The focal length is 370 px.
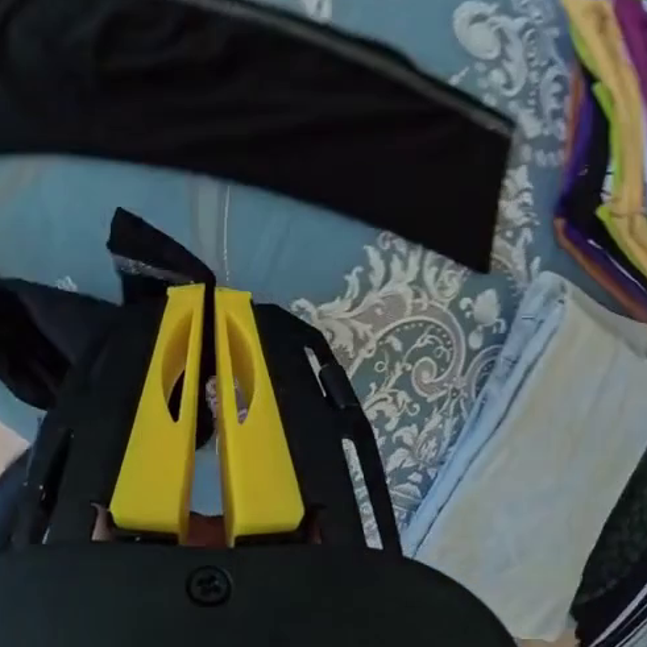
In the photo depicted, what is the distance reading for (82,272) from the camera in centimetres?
26.9

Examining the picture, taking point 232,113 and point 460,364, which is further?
point 460,364

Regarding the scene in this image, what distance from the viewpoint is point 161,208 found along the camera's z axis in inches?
11.08

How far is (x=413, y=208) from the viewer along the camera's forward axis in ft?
1.073

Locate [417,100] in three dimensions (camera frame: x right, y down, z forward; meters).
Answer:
(0.101, -0.204, 0.319)

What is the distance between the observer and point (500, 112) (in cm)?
34.5

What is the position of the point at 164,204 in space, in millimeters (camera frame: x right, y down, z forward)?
(-131, -101, 282)

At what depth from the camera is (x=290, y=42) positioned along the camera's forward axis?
0.951 ft

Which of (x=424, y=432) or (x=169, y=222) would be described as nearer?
(x=169, y=222)

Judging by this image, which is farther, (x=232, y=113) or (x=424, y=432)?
(x=424, y=432)

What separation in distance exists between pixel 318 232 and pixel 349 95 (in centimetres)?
13.1

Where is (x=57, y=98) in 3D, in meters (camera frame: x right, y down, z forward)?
(-0.234, -0.216, 0.243)

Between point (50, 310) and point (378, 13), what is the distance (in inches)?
17.04

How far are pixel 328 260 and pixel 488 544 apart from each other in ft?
1.078

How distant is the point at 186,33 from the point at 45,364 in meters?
0.338

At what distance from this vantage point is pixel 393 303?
332mm

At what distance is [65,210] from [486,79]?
0.451 m

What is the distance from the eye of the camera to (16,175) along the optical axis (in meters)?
0.246

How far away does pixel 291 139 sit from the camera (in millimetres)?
297

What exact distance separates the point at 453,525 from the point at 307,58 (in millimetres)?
445

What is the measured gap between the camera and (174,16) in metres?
0.262
